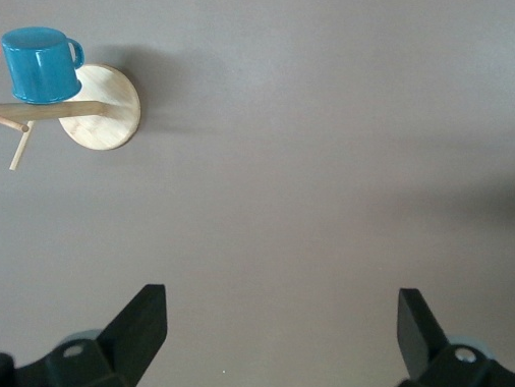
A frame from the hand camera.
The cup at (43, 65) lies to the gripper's left.
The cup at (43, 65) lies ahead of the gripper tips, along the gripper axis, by 0.296 m.
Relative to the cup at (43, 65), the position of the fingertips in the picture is lower.
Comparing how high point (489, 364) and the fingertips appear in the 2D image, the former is lower.
